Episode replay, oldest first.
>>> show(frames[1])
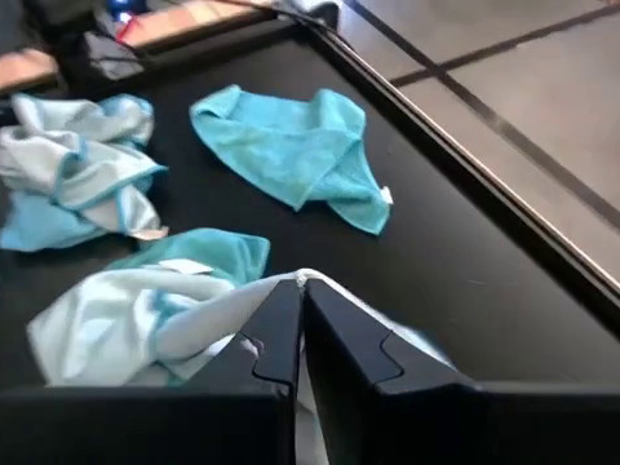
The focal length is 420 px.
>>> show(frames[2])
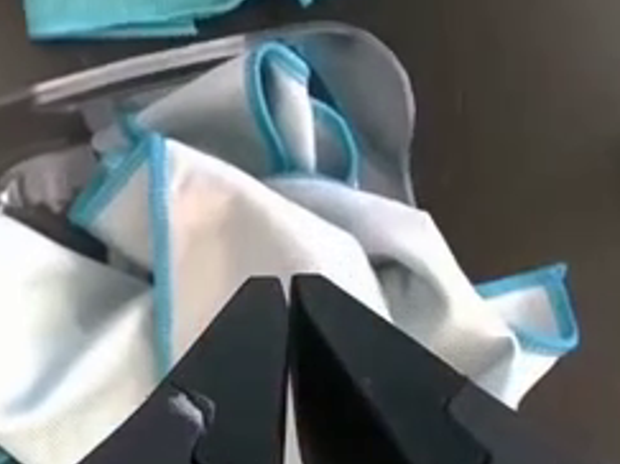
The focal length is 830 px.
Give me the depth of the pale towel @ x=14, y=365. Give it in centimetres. 25.8 centimeters
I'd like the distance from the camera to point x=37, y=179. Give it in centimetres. 34.6 centimeters
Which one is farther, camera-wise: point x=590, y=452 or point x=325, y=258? point x=590, y=452
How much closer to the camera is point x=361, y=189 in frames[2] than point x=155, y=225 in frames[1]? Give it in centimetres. 13.0 centimeters
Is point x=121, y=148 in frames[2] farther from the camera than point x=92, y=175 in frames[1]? no
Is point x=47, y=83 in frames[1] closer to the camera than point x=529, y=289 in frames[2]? no
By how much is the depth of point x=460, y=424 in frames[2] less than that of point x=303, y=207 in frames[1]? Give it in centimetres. 42.9 centimeters
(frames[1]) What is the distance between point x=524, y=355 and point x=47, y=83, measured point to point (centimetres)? 71.1 centimeters
